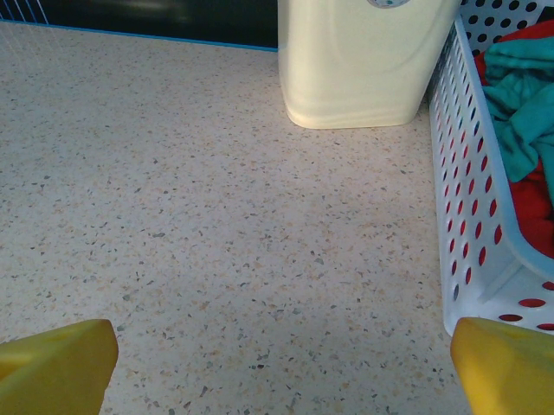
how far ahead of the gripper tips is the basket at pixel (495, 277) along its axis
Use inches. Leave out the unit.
1.4
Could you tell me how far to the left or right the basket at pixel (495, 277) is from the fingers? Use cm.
8.1 to the right
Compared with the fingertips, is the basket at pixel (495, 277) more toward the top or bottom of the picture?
top
